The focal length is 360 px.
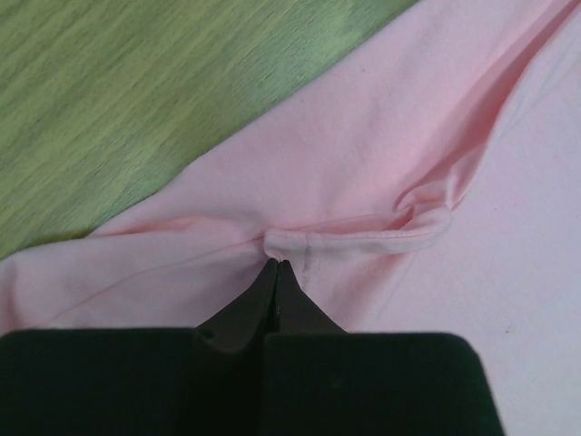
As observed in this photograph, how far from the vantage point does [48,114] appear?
12.9 centimetres

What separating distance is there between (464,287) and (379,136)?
0.092 m

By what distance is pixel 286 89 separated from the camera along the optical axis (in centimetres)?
14.6

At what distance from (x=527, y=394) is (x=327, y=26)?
22.6cm

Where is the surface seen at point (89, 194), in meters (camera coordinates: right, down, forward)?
(-0.079, -0.011, 0.136)

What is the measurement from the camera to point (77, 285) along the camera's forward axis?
0.426 feet

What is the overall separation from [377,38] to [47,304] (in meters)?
0.165

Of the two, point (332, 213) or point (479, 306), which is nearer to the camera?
point (332, 213)

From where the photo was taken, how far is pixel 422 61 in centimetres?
14.9

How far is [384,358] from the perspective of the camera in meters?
0.032

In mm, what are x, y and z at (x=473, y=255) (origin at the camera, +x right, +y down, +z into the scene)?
(91, 17, 179)

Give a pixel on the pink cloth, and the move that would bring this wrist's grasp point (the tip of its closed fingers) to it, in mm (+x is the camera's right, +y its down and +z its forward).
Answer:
(364, 182), offset (36, -34, 3)

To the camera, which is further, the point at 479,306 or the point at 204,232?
the point at 479,306

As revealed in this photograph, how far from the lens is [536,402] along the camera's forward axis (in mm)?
207

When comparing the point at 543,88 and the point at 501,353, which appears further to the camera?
the point at 501,353

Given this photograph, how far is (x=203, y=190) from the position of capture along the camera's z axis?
0.138m

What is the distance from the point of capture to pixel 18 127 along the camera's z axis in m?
0.127

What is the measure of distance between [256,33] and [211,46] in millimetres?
18
